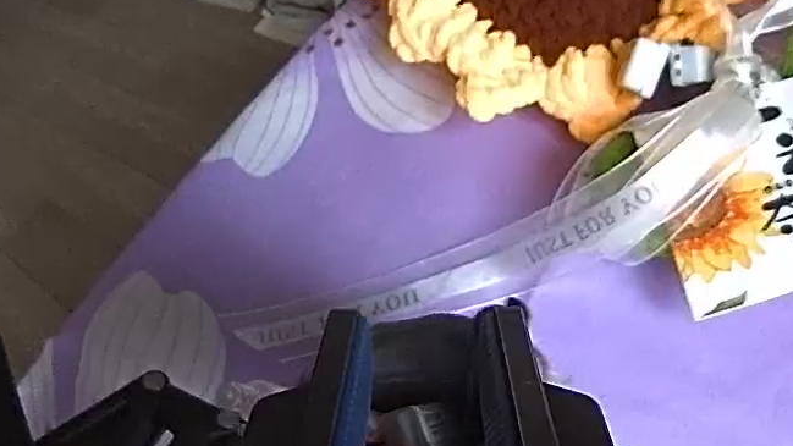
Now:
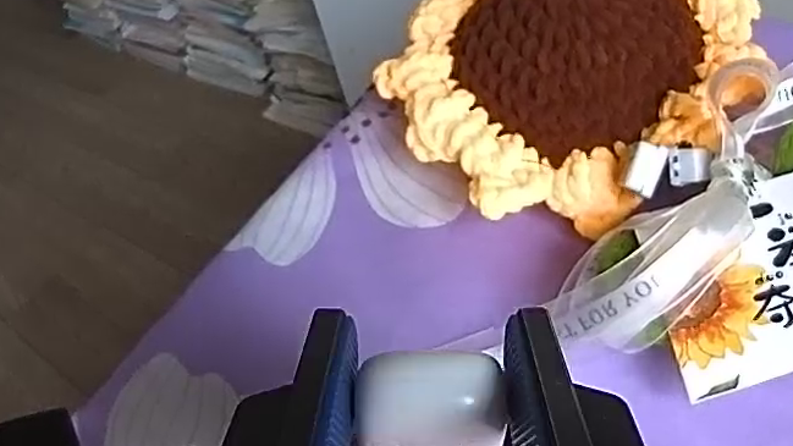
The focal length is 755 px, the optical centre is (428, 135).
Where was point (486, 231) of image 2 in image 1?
[476, 134]
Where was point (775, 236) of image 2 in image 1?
[784, 142]
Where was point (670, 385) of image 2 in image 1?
[672, 300]
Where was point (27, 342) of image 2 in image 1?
[21, 270]
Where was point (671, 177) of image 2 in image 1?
[672, 76]
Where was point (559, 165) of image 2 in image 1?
[552, 64]
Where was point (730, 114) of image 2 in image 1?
[735, 11]
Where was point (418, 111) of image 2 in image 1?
[402, 9]
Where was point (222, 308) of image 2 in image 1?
[200, 223]
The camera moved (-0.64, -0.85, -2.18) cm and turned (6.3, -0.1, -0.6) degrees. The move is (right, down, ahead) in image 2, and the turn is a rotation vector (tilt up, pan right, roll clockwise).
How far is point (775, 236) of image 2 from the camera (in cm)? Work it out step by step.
In image 1: (784, 142)
Lens distortion: too large to triangulate
Estimated depth ≈ 29.9 cm
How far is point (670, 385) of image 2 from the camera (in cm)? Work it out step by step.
In image 1: (672, 300)
Lens distortion: too large to triangulate
Estimated depth ≈ 29.4 cm
